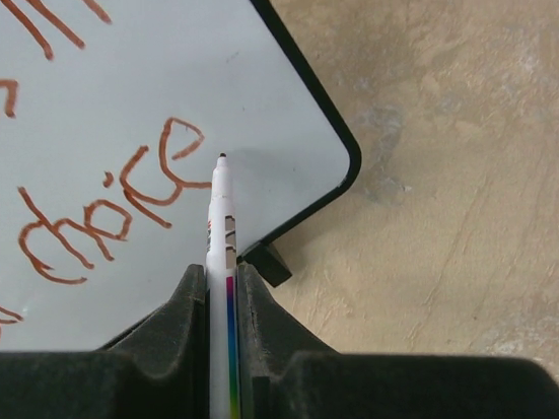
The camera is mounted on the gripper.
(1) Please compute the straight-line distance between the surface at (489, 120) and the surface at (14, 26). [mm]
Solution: About 226 mm.
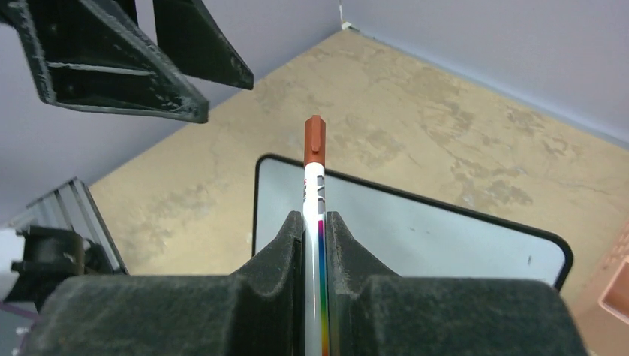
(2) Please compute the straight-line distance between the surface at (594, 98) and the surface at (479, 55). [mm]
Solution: About 205 mm.
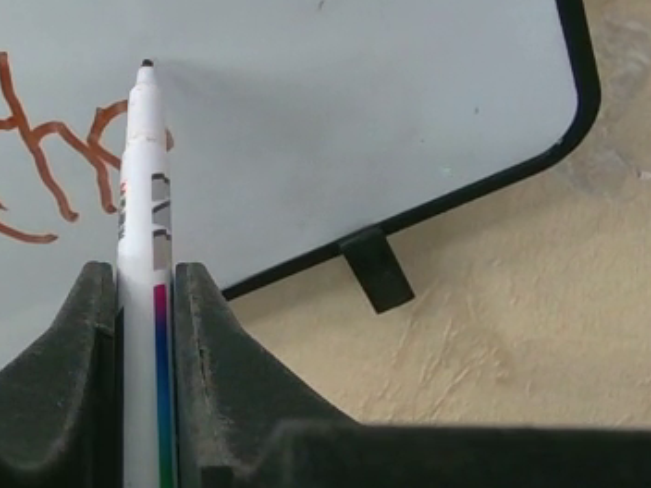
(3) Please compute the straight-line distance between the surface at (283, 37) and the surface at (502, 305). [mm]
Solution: About 119 mm.
